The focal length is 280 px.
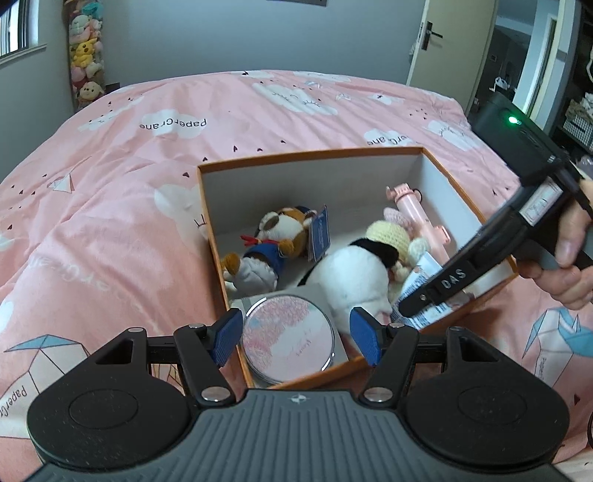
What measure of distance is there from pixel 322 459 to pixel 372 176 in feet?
1.142

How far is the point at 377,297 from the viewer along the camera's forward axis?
9.12 inches

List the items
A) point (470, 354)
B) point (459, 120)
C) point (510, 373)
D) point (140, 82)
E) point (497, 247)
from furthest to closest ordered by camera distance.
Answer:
1. point (140, 82)
2. point (459, 120)
3. point (497, 247)
4. point (470, 354)
5. point (510, 373)

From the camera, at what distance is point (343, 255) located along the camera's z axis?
0.249m

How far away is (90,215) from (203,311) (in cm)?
17.8

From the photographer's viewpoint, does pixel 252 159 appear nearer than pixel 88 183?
Yes

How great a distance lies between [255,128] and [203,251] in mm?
361

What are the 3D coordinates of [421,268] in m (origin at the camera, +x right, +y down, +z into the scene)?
(0.108, 0.018, 0.226)

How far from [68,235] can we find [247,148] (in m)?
0.352

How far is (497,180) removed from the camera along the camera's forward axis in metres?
0.577

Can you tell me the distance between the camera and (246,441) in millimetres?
47

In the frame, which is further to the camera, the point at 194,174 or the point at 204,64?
the point at 204,64

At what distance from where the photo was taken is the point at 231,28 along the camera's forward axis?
4.569 ft

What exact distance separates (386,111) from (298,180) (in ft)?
2.350

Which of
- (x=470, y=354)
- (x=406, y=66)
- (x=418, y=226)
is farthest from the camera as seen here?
(x=406, y=66)

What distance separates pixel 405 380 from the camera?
0.217ft

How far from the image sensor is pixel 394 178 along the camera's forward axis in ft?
1.201

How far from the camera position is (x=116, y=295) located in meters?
0.195

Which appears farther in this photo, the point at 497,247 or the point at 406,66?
the point at 406,66

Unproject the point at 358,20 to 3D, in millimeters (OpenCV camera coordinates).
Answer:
(440, -1650, 1468)

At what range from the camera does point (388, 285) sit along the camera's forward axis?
0.246m

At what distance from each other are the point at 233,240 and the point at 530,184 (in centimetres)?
31.5

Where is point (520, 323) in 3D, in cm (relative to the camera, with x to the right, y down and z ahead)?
(26.2, 8.8, 23.7)
